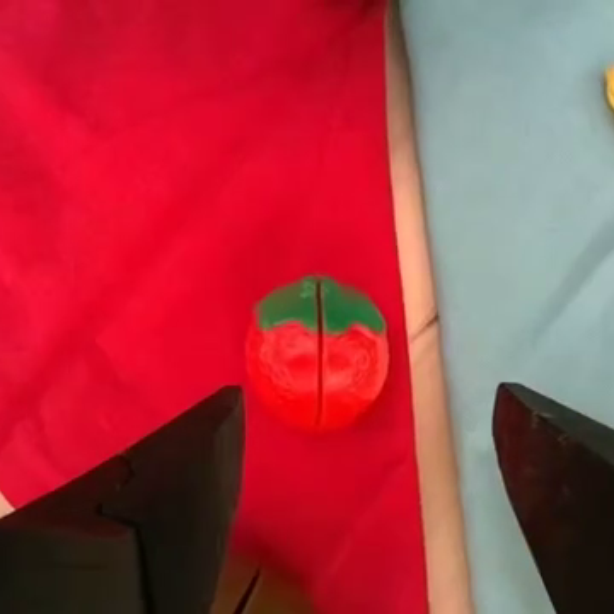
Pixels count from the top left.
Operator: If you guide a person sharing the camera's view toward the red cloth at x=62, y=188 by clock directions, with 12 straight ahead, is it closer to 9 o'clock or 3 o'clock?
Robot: 9 o'clock
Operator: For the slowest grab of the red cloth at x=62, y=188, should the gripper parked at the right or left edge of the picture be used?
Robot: right
